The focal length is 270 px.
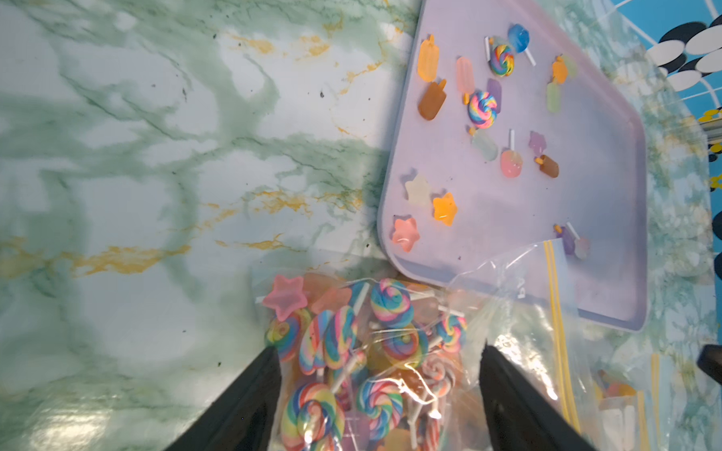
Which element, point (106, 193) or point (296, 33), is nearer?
point (106, 193)

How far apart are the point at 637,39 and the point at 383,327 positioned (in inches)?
23.63

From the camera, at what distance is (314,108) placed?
0.546 feet

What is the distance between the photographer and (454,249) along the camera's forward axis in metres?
0.20

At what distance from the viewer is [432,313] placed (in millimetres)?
173

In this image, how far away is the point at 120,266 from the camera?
0.424 feet

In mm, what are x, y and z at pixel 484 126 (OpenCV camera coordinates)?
(104, -78, 216)

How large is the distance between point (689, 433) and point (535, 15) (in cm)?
58.5

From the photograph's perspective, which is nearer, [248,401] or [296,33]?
[248,401]

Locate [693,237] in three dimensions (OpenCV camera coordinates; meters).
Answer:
(0.600, 0.022, 0.454)

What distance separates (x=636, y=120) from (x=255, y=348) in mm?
523

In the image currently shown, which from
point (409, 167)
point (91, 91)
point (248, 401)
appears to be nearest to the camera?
point (248, 401)

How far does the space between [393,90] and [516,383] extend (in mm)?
176

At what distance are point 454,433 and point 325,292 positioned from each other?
115 millimetres

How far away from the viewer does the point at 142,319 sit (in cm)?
13.2

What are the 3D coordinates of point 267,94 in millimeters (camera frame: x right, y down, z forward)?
(-54, -72, 156)

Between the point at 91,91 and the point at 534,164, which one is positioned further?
the point at 534,164

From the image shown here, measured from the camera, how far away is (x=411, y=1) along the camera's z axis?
19.7cm

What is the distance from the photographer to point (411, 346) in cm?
15.5

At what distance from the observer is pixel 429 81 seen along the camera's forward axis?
197 mm

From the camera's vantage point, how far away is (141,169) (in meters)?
0.13

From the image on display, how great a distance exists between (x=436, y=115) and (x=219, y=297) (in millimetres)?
178

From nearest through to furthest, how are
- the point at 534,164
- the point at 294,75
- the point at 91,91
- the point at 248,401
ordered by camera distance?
the point at 248,401
the point at 91,91
the point at 294,75
the point at 534,164
